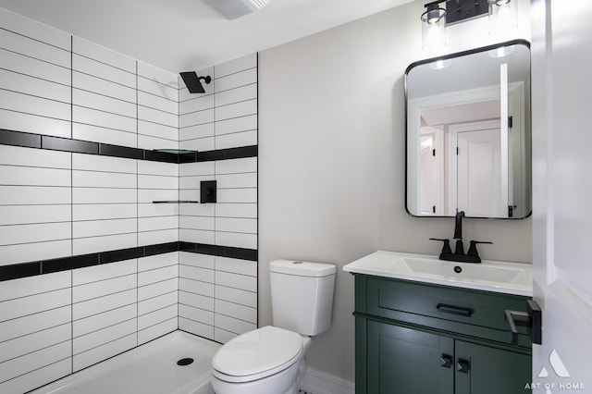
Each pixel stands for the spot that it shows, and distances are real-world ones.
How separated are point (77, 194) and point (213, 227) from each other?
3.12ft

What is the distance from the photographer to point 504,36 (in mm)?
1535

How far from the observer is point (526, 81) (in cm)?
148

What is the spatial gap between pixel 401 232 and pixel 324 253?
1.70 feet

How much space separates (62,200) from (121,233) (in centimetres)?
46

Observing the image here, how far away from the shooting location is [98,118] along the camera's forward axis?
2.27m

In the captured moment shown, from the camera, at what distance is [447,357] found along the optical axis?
1.28m

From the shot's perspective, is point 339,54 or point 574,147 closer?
point 574,147

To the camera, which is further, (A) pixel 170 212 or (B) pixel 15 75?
(A) pixel 170 212

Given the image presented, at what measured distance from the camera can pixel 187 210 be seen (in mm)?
2771

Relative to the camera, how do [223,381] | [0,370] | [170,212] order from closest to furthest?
1. [223,381]
2. [0,370]
3. [170,212]

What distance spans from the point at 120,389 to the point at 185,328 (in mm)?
738

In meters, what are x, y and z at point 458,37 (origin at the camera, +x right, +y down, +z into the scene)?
(0.84, -0.83, 1.67)

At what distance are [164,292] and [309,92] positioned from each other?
2.00 m

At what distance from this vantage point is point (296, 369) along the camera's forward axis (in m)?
1.63

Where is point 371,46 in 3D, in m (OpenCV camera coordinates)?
(0.45, -0.90, 1.92)

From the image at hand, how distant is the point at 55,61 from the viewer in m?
2.06

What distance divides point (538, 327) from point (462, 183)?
3.80ft

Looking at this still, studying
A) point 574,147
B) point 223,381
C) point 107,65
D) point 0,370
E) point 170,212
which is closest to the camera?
point 574,147

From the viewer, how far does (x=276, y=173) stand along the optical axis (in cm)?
229

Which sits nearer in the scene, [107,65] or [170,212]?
[107,65]

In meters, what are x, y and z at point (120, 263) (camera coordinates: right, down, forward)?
(-1.31, 0.49, 2.40)

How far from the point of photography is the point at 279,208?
7.45ft
